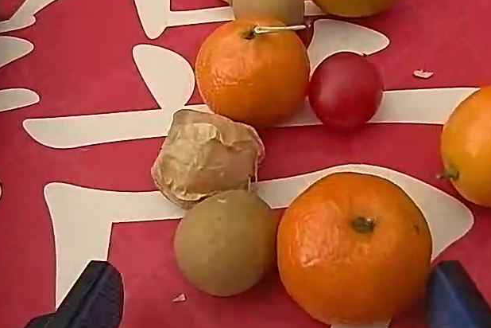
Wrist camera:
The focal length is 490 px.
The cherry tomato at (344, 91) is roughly 2 cm across.
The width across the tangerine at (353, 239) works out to 4 cm.
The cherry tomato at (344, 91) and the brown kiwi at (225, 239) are 6 cm apart.
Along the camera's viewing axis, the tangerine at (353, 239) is 10 cm out.
